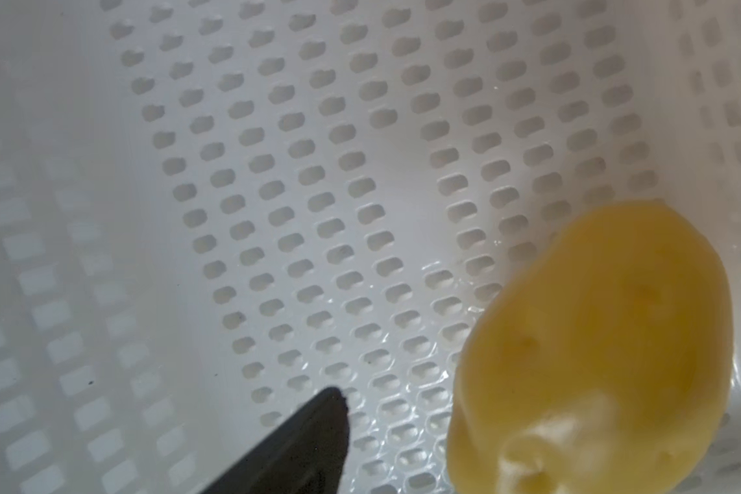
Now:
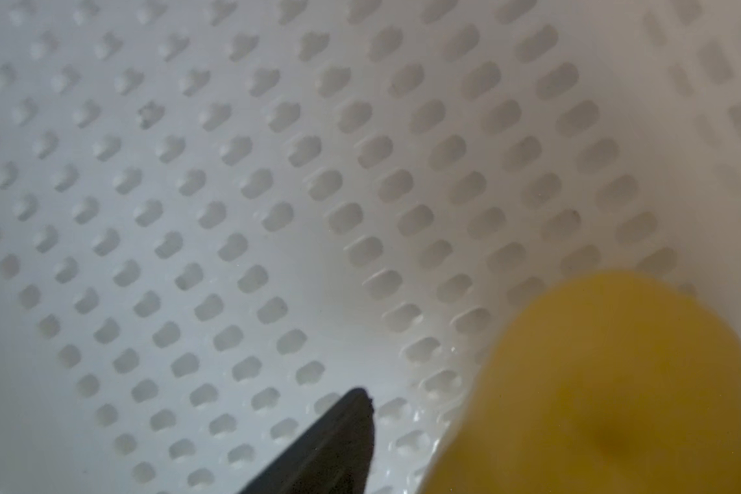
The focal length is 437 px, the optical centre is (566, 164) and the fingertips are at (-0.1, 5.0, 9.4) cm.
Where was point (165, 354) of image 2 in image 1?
[268, 207]
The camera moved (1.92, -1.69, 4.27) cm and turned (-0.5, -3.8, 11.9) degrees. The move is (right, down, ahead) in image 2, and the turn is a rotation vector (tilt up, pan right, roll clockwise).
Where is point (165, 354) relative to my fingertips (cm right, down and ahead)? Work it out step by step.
Match in image 1: (268, 207)
Lens distortion: small
Corrected for the turn = (268, 207) rotated by (0.5, 3.8, -11.9) degrees = (323, 257)
Shift in x = 323 - 165 = 158 px
Pixels from centre = 323 - 566 = -243 px
Depth = (focal length · move right - pixels from centre · move ahead) / shift = (437 · 1.92 - (-243) · 4.27) / 158 = (839.04 - (-1037.61)) / 158 = 1876.65 / 158 = 11.9 cm
Right of the camera ≈ -11.0 cm
Down from the camera ≈ 4.9 cm
Offset = (right, down, depth) - fingertips = (-11.0, 4.9, 11.9) - (-0.1, 5.0, 9.4) = (-10.9, -0.1, 2.5) cm
Is that point where the fingertips would close? no
